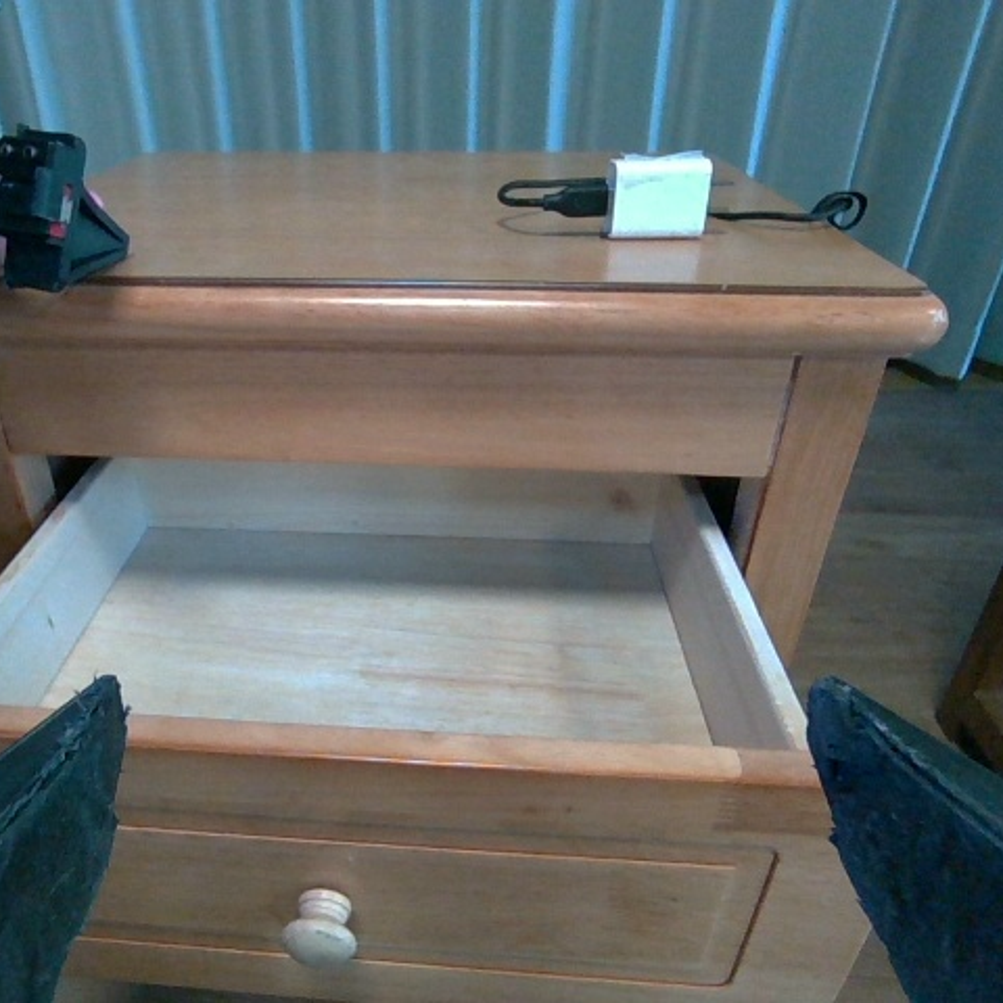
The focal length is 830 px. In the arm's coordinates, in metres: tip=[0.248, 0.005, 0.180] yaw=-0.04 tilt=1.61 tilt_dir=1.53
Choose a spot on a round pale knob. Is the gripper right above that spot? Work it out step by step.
Round pale knob: at (324, 926)
Spot straight below the gripper: below the picture
Gap right in the picture ≈ -0.034 m
Gap up in the picture ≈ 0.099 m
Picture right, in the arm's axes = (cos(yaw), sin(yaw)) = (cos(-0.04), sin(-0.04)) = (0.999, -0.040)
Picture up, in the arm's axes = (-sin(yaw), cos(yaw)) = (0.040, 0.999)
Move = gap right × picture right + gap up × picture up = -0.034 × (0.999, -0.040) + 0.099 × (0.040, 0.999) = (-0.030, 0.100) m
New position = tip + move = (0.248, 0.005) + (-0.030, 0.100) = (0.218, 0.105) m
Length of the move = √((-0.030)² + 0.100²) = 0.104 m
Lined up (within 0.02 m)? 0.104 ≥ 0.02, so no
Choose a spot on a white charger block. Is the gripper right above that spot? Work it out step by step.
White charger block: at (659, 197)
Spot straight below the gripper: below the picture
Gap right in the picture ≈ 0.126 m
Gap up in the picture ≈ 0.357 m
Picture right, in the arm's axes = (cos(yaw), sin(yaw)) = (cos(-0.04), sin(-0.04)) = (0.999, -0.040)
Picture up, in the arm's axes = (-sin(yaw), cos(yaw)) = (0.040, 0.999)
Move = gap right × picture right + gap up × picture up = 0.126 × (0.999, -0.040) + 0.357 × (0.040, 0.999) = (0.140, 0.352) m
New position = tip + move = (0.248, 0.005) + (0.140, 0.352) = (0.388, 0.357) m
Length of the move = √(0.140² + 0.352²) = 0.379 m
Lined up (within 0.02 m)? 0.379 ≥ 0.02, so no
